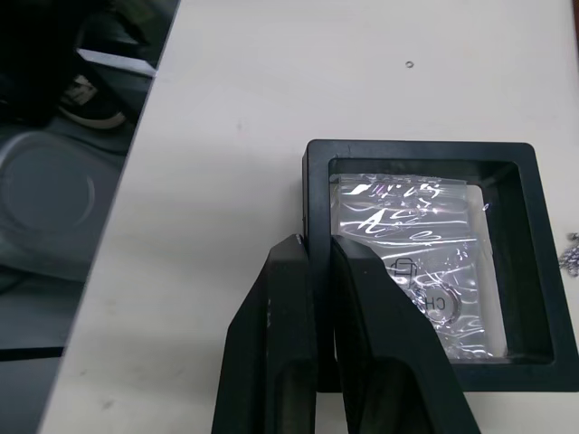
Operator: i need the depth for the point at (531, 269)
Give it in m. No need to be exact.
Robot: Somewhere near 0.09 metres.
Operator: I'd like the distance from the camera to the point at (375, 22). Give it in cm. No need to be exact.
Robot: Looks like 14 centimetres.
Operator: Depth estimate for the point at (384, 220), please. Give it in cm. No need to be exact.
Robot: Its depth is about 10 centimetres.
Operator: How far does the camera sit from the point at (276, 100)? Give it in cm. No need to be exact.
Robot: Looks like 13 centimetres.
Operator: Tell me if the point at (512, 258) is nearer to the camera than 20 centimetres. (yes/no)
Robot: yes
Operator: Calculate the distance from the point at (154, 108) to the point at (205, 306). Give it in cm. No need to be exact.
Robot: roughly 7 centimetres
